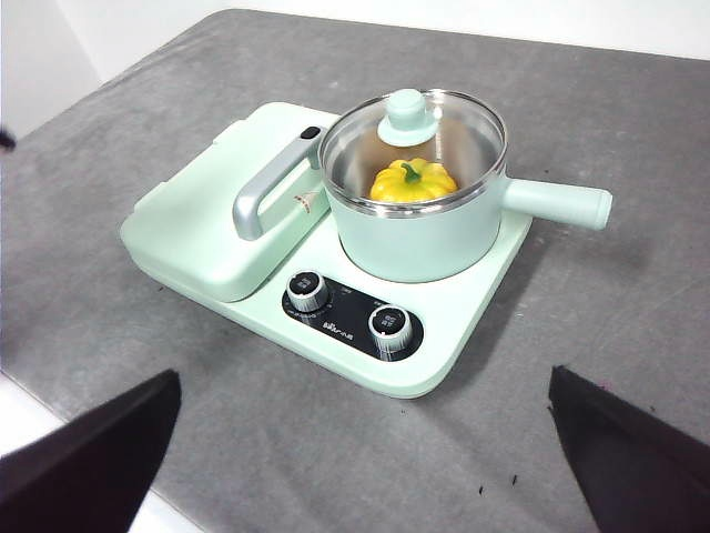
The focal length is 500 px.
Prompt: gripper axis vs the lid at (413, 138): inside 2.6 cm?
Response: No.

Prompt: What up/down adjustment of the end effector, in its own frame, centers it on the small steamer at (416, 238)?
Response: 5.1 cm down.

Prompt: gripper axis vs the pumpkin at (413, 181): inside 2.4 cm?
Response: No.

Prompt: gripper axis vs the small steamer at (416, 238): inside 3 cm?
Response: No.

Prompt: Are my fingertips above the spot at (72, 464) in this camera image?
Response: Yes.

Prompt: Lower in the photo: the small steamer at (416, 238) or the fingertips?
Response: The fingertips.

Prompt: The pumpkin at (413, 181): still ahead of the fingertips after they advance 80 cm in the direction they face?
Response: No.

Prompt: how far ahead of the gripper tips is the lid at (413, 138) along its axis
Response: Approx. 30.5 cm.

